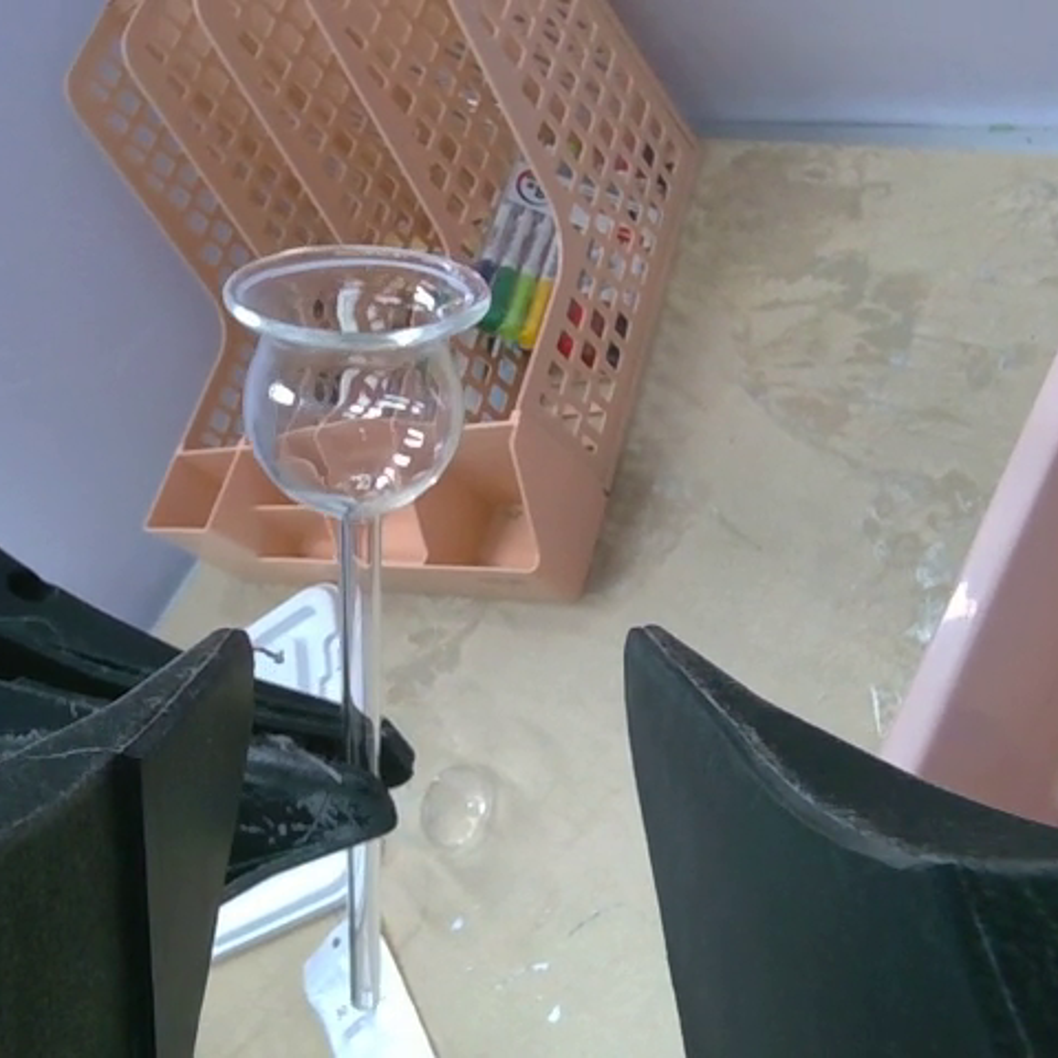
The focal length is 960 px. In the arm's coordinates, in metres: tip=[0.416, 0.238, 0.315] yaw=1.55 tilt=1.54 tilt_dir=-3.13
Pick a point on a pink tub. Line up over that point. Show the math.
Pink tub: pixel (1050, 715)
Going straight down, the gripper lands at: (968, 972)
Offset right in the picture: about 0.061 m
Offset up in the picture: about 0.053 m
Picture right, in the arm's axes = (cos(yaw), sin(yaw)) = (cos(1.55), sin(1.55)) = (0.021, 1.000)
Picture up, in the arm's axes = (-sin(yaw), cos(yaw)) = (-1.000, 0.021)
Move = offset right * picture right + offset up * picture up = 0.061 * (0.021, 1.000) + 0.053 * (-1.000, 0.021) = (-0.052, 0.062) m
Goal = tip + move = (0.416, 0.238) + (-0.052, 0.062) = (0.364, 0.300) m
Distance to move = sqrt((-0.052)^2 + 0.062^2) = 0.081 m
Lined up to begin with (within 0.02 m)? 0.081 >= 0.02, so no
